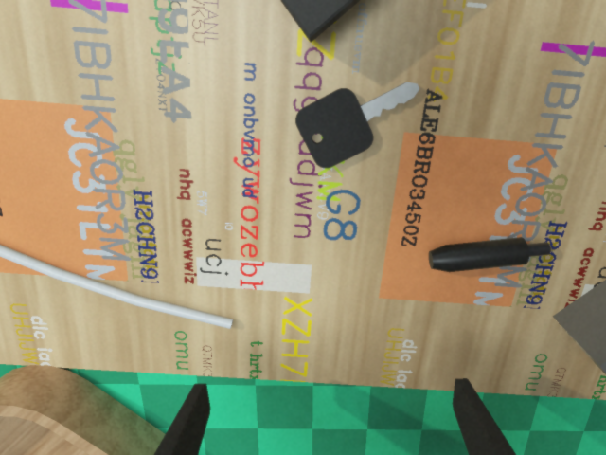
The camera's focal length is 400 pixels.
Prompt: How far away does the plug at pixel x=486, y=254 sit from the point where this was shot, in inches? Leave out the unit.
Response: 6.3

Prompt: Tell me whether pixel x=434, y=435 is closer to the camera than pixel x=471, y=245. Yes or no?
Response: no

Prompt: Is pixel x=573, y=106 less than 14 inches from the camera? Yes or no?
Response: yes

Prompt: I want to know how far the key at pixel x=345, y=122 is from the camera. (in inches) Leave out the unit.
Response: 5.9

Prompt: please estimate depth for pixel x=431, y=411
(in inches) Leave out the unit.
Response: 8.2

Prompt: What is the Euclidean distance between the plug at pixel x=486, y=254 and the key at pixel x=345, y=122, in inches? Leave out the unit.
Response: 3.1

